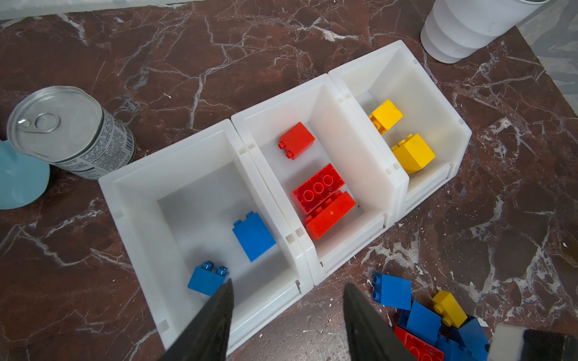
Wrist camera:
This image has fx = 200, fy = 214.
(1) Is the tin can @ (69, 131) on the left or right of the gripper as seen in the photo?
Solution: left
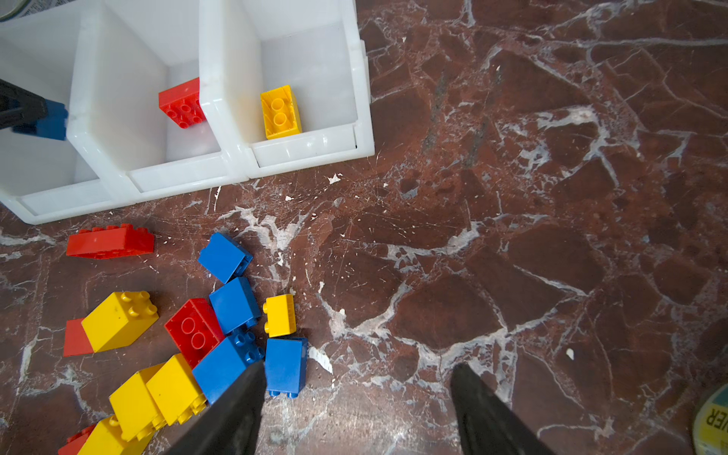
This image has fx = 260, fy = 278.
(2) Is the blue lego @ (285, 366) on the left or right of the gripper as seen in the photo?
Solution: left
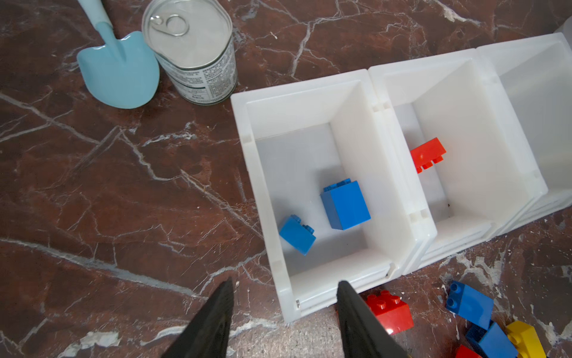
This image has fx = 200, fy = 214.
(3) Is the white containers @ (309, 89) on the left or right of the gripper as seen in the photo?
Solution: right
